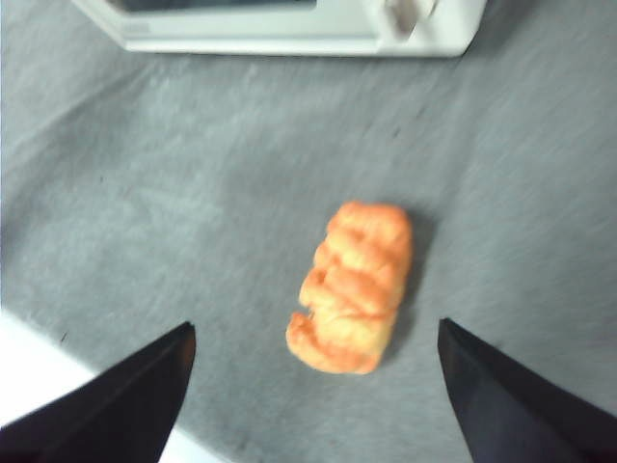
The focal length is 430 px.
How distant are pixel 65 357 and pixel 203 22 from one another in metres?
0.312

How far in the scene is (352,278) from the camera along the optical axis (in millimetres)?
255

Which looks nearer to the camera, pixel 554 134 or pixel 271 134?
pixel 554 134

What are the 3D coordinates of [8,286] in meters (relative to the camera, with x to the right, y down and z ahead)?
(-0.310, 0.057, 0.439)

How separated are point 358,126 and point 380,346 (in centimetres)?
17.0

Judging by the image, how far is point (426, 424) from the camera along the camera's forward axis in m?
0.243

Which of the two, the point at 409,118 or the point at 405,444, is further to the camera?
the point at 409,118

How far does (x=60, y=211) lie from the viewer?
449mm

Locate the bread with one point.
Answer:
[354, 285]

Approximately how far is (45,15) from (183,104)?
1.266ft

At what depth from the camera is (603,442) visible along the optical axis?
67mm

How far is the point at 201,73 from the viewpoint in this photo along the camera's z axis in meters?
0.438

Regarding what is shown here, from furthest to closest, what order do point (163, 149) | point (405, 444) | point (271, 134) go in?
point (163, 149) → point (271, 134) → point (405, 444)

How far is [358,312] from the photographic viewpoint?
9.80 inches

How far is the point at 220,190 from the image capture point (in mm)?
370

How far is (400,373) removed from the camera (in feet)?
0.847

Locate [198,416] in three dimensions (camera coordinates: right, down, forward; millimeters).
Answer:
(-82, 129, 302)

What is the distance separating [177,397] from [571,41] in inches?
12.62
